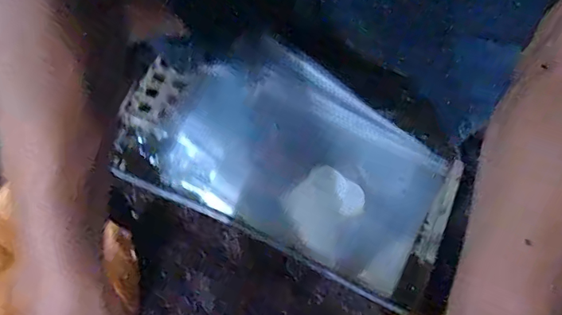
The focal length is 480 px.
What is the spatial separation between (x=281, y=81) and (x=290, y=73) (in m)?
0.012

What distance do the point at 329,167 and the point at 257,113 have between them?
93mm

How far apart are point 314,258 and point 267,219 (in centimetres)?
6.1

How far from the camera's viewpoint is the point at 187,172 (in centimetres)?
48.1

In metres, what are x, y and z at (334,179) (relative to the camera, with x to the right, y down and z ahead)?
(0.055, 0.022, 0.495)

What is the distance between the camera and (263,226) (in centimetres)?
48.5

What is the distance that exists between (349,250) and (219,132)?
17.5 cm

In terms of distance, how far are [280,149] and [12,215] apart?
0.258 m

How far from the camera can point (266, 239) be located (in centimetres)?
48.3

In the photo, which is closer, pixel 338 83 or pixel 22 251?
pixel 22 251

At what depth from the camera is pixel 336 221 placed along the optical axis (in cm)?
48.9

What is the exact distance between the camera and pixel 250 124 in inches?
19.37

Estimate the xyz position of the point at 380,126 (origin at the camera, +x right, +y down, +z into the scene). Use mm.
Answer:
(101, -31, 491)

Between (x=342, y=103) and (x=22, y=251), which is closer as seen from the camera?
(x=22, y=251)

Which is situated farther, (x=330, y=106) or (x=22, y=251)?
(x=330, y=106)

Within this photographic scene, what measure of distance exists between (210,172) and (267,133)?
0.070 meters

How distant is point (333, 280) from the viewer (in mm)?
475

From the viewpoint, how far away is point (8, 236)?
436 mm

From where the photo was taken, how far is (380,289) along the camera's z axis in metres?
0.464

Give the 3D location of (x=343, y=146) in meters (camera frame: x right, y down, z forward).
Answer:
(0.064, -0.011, 0.498)

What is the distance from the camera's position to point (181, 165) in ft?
1.583
